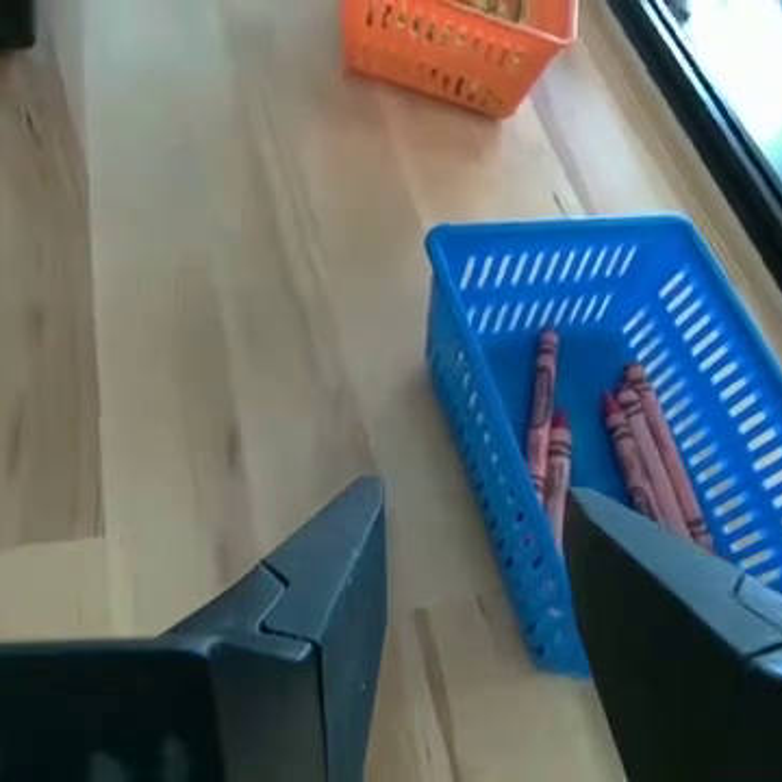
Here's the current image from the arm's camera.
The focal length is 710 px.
Aligning the TCP with the red crayon @ <639, 383> requires a shift to the right.
The lateral offset of the blue basket @ <611, 279> from the gripper fingertips is 2.4 inches to the right.
The fingertips would come level with the red crayon @ <639, 383> after a forward move of 6.8 inches.
